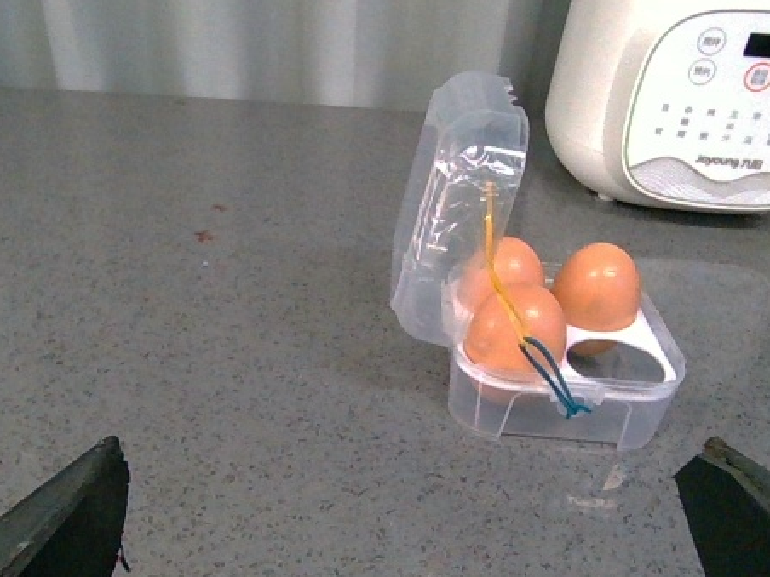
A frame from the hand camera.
Counting only the direction the gripper points, the topmost egg located at 595,288 is ahead of the jaw tips by 20 centimetres.
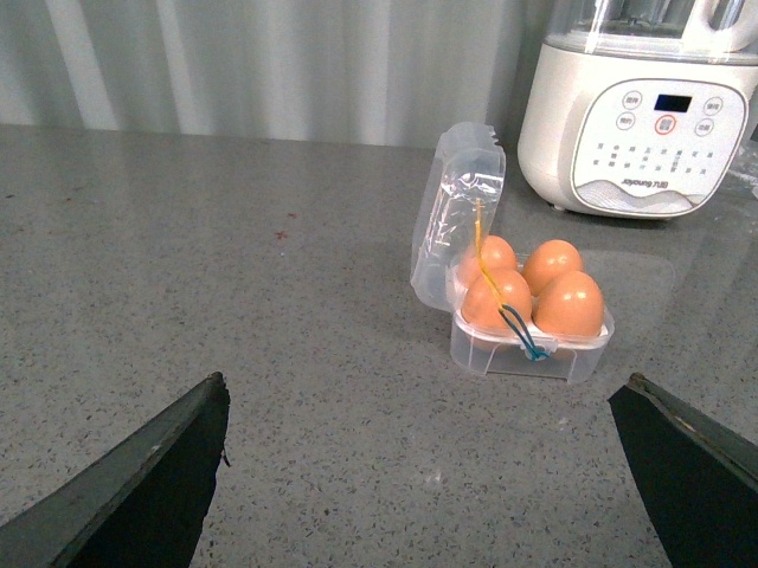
Counting only the direction the gripper points, the egg located at 570,308 is ahead of the jaw tips by 16 centimetres.
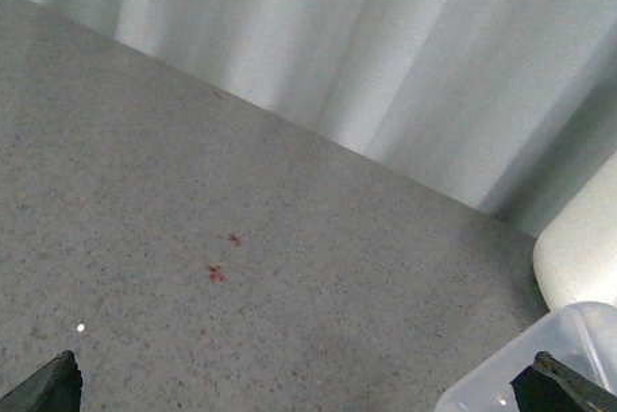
Counting only the direction the gripper points, the white appliance located at 613,247 is ahead of the jaw tips by 28 centimetres.
